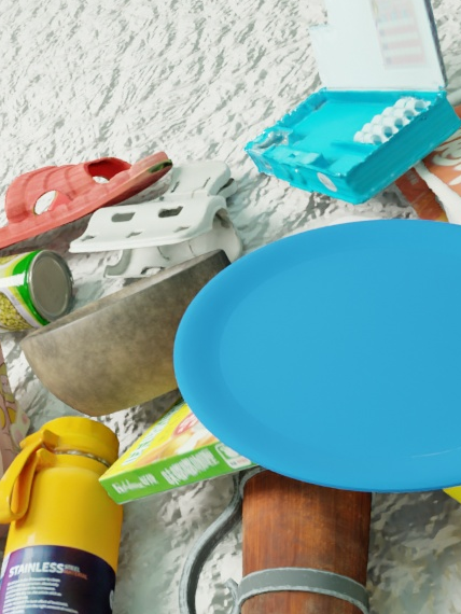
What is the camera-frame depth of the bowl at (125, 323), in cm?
71.3
